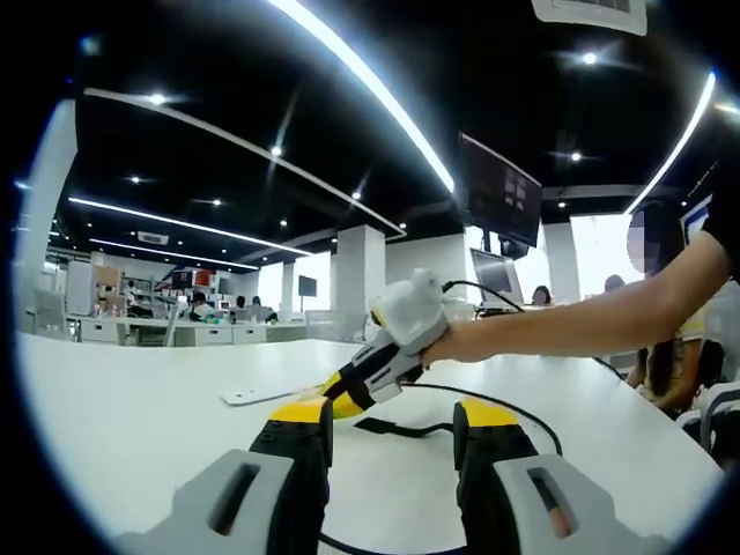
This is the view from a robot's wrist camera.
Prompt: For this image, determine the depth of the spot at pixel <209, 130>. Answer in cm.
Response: The spot at pixel <209, 130> sits 149.6cm from the camera.

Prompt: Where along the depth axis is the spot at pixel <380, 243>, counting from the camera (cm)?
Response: The distance from the camera to the spot at pixel <380, 243> is 453.4cm.

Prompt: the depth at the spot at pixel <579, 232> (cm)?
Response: The depth of the spot at pixel <579, 232> is 358.9cm.

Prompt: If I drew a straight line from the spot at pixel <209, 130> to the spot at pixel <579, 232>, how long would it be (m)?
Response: Taking depth into account, the spot at pixel <209, 130> and the spot at pixel <579, 232> are 5.822m apart.

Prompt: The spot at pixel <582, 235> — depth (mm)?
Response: The distance from the camera to the spot at pixel <582, 235> is 3559mm.

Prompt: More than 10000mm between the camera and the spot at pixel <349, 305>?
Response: no

